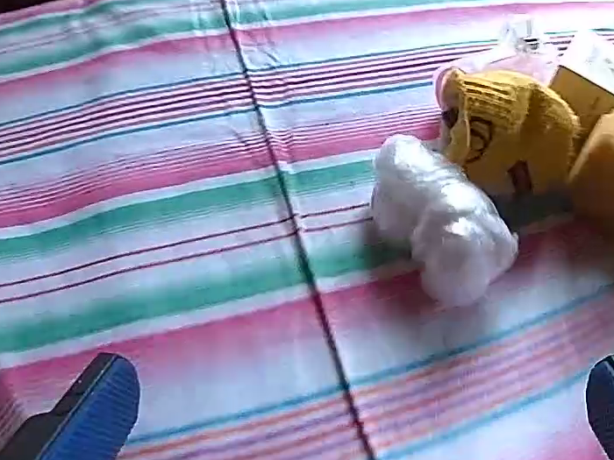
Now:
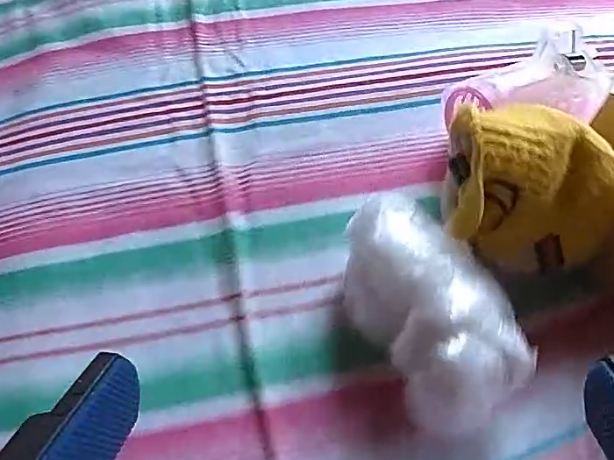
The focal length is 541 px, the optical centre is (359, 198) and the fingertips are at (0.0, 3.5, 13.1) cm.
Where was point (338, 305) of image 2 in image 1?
[368, 221]
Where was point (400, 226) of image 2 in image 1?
[410, 153]
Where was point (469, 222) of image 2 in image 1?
[460, 152]
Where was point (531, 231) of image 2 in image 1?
[505, 159]
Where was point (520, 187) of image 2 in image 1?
[494, 123]
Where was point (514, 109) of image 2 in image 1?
[487, 73]
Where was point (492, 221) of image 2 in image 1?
[476, 151]
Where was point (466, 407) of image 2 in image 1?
[470, 280]
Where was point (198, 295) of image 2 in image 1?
[260, 220]
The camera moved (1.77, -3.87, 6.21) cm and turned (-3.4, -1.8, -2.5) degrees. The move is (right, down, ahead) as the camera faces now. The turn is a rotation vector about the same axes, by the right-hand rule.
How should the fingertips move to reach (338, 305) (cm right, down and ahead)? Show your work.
Match in image 1: (368, 221)
Lens distortion: small
Without the rotation = (368, 221) rotated by (3.4, 1.8, 2.5) degrees = (385, 190)
Disparity in y = 190 - 305 = -115 px
Pixels from centre = 190 - 198 = -8 px
Depth = (focal length · move down - pixels from centre · move ahead) / disparity = (541 · (-3.87) - (-8) · 6.21) / (-115) = (-2093.67 - (-49.68)) / (-115) = -2043.99 / (-115) = 17.8 cm
Right of the camera = (x - centre x) · depth / focal length = (338 - 359) · 17.8 / 541 = -0.7 cm
Down from the camera = (y - centre y) · depth / focal length = (305 - 198) · 17.8 / 541 = 3.5 cm
From the fingertips = (right, down, depth) - fingertips = (-0.7, 3.5, 17.8) - (0.0, 3.5, 13.1) = (-0.7, 0.0, 4.7) cm
Would closing now pinch that exact spot? no
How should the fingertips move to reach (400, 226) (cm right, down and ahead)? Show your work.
Match in image 1: (410, 153)
Lens distortion: small
Without the rotation = (410, 153) rotated by (3.4, 1.8, 2.5) degrees = (430, 123)
Disparity in y = 123 - 226 = -103 px
Pixels from centre = 123 - 198 = -75 px
Depth = (focal length · move down - pixels from centre · move ahead) / disparity = (541 · (-3.87) - (-75) · 6.21) / (-103) = (-2093.67 - (-465.75)) / (-103) = -1627.92 / (-103) = 15.8 cm
Right of the camera = (x - centre x) · depth / focal length = (400 - 359) · 15.8 / 541 = 1.2 cm
Down from the camera = (y - centre y) · depth / focal length = (226 - 198) · 15.8 / 541 = 0.8 cm
From the fingertips = (right, down, depth) - fingertips = (1.2, 0.8, 15.8) - (0.0, 3.5, 13.1) = (1.2, -2.7, 2.7) cm
Would closing now pinch that exact spot? no
